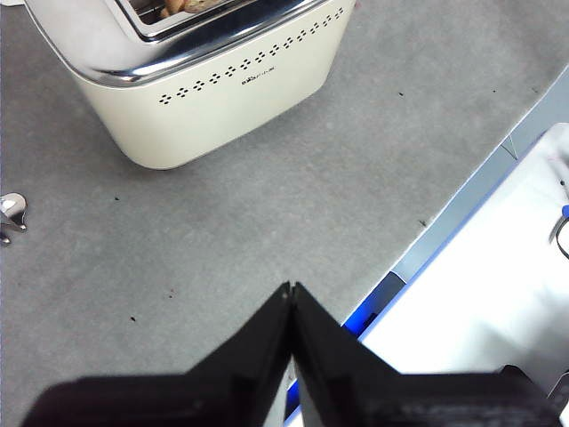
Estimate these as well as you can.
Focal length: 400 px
The surface at (154, 261) is at a depth of 406 mm.
A straight line from the surface at (62, 264) to the surface at (296, 348) would be 360 mm long.
From where the picture was taken, the surface at (412, 285) is about 439 mm away.
The estimated depth of the surface at (484, 252) from the camera is 461 mm.
The surface at (62, 264) is at a depth of 393 mm.
